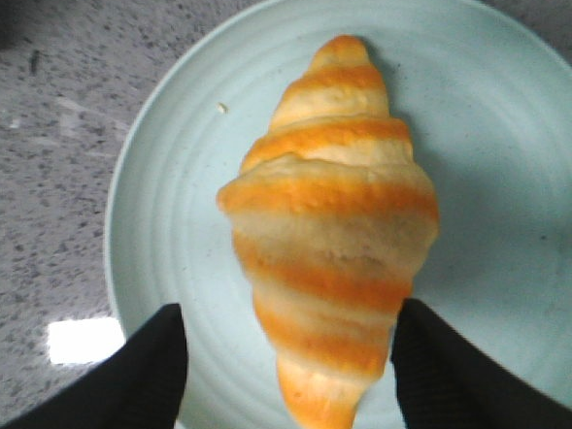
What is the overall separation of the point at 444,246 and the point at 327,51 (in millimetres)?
94

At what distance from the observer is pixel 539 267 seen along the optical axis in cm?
19.7

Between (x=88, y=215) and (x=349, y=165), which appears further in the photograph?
(x=88, y=215)

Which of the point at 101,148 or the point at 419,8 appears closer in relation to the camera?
the point at 419,8

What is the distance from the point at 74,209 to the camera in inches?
8.82

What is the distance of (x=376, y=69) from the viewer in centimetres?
18.6

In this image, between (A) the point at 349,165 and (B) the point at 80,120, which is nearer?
(A) the point at 349,165

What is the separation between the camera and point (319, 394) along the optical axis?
0.184 m

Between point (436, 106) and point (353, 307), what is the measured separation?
96 millimetres

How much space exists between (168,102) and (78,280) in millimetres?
93

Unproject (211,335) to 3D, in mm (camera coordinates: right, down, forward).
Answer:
(-33, 53, 212)

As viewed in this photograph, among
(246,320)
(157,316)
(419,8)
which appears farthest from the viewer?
(246,320)

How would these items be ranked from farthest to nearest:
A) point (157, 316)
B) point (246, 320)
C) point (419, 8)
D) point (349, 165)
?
point (246, 320) > point (419, 8) > point (349, 165) > point (157, 316)

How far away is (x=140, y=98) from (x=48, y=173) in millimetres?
56

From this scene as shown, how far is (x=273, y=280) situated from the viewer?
17.5cm

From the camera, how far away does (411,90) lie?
0.204 meters

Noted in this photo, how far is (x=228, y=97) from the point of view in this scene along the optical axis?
0.688ft

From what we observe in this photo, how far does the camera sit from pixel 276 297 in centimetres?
17.7

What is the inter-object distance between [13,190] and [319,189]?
0.502ft

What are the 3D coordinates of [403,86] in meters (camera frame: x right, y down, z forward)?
(0.051, -0.055, 0.205)

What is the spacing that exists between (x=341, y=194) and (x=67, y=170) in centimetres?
13.6

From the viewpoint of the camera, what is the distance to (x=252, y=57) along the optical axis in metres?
0.206

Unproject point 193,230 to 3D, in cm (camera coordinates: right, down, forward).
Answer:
(-4.1, 0.7, 21.3)
